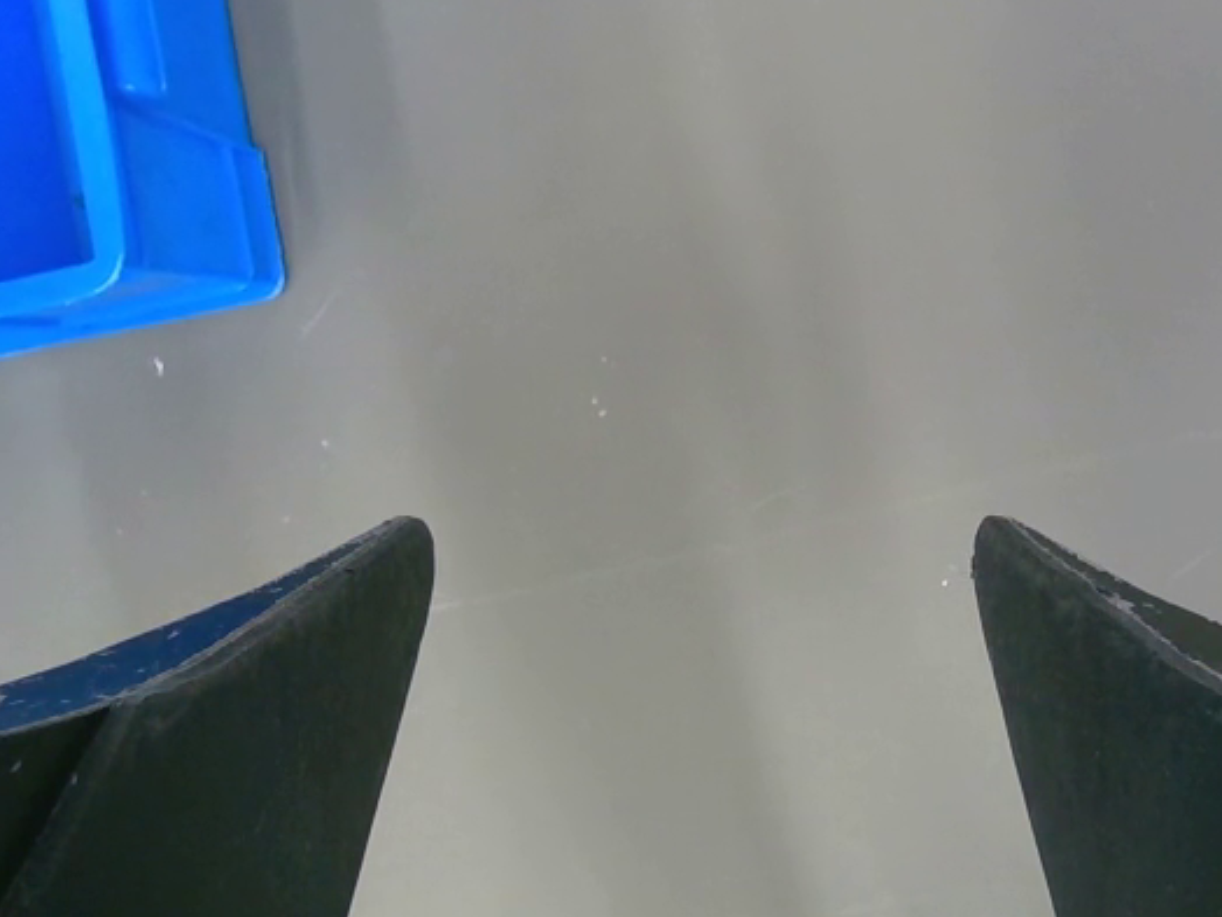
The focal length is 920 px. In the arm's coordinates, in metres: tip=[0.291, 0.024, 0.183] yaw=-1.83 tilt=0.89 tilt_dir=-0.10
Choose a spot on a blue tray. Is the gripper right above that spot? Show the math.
Blue tray: at (124, 199)
Where the gripper would land: (800, 470)
Gap right in the image ≈ -0.190 m
Gap up in the image ≈ 0.082 m
Image right, in the arm's axes = (cos(yaw), sin(yaw)) = (cos(-1.83), sin(-1.83)) = (-0.256, -0.967)
Image up, in the arm's axes = (-sin(yaw), cos(yaw)) = (0.967, -0.256)
Move = gap right × image right + gap up × image up = -0.190 × (-0.256, -0.967) + 0.082 × (0.967, -0.256) = (0.128, 0.163) m
Target = tip + move = (0.291, 0.024) + (0.128, 0.163) = (0.419, 0.187) m
Distance to move = √(0.128² + 0.163²) = 0.207 m
Lined up (within 0.02 m)? 0.207 ≥ 0.02, so no
